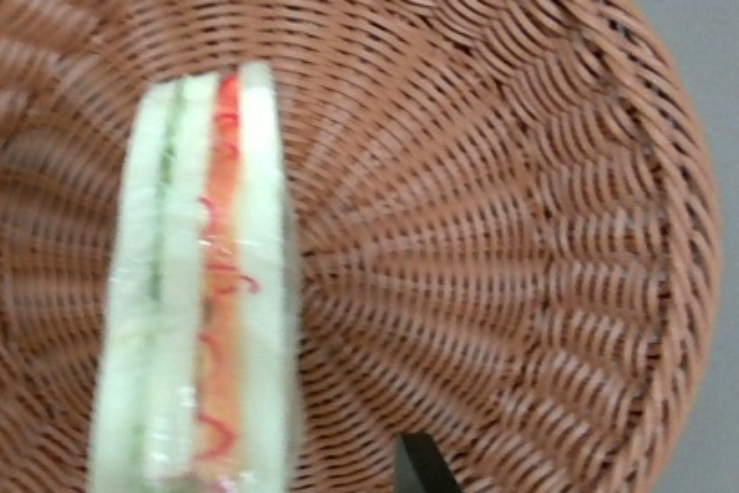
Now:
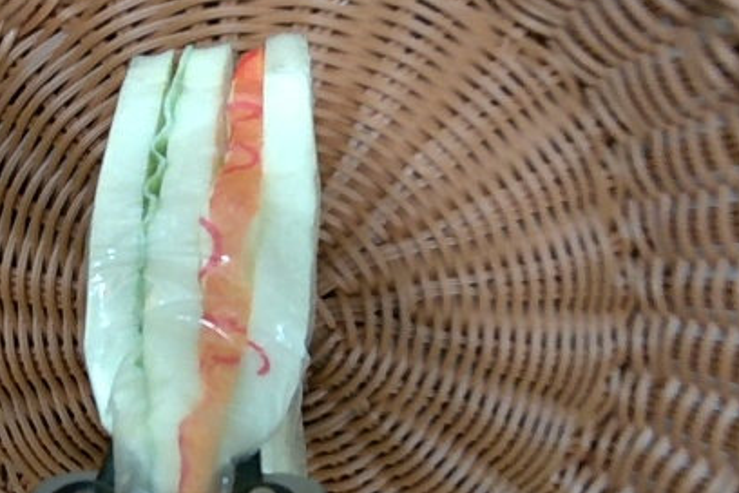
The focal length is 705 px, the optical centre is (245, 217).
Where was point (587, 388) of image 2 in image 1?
[515, 322]
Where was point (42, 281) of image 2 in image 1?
[81, 251]
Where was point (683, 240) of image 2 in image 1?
[579, 200]
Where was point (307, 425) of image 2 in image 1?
[294, 360]
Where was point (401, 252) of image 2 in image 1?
[363, 217]
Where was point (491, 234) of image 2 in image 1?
[433, 201]
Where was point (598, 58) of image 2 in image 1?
[507, 63]
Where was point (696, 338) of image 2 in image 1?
[592, 276]
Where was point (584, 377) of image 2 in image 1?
[512, 313]
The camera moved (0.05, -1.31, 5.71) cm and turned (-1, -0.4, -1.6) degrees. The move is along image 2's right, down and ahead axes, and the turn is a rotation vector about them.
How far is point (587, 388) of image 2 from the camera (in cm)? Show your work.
Match in image 1: (515, 322)
Lens distortion: small
Without the rotation = (515, 322) rotated by (1, 0.4, 1.6) degrees = (517, 317)
Shift in y = 317 - 388 = -71 px
Pixels from centre = 317 - 217 = 100 px
Depth = (focal length * move down - pixels from centre * move ahead) / shift = (705 * (-1.31) - 100 * 5.71) / (-71) = (-923.55 - 571) / (-71) = -1494.55 / (-71) = 21.1 cm
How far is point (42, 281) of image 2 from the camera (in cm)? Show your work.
Match in image 1: (81, 251)
Lens distortion: small
Without the rotation = (81, 251) rotated by (1, 0.4, 1.6) degrees = (86, 234)
Shift in y = 234 - 281 = -47 px
Pixels from centre = 234 - 217 = 17 px
Depth = (focal length * move down - pixels from centre * move ahead) / shift = (705 * (-1.31) - 17 * 5.71) / (-47) = (-923.55 - 97.07) / (-47) = -1020.62 / (-47) = 21.7 cm
